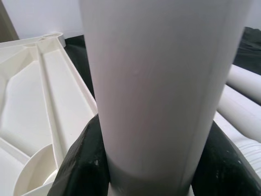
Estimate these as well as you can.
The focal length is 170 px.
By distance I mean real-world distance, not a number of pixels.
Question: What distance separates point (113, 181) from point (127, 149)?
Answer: About 0.8 inches.

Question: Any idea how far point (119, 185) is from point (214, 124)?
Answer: 1.8 inches

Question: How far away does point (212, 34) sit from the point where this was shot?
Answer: I'd say 1.7 inches.

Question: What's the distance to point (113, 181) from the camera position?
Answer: Looks like 2.6 inches.

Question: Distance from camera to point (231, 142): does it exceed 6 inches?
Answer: no

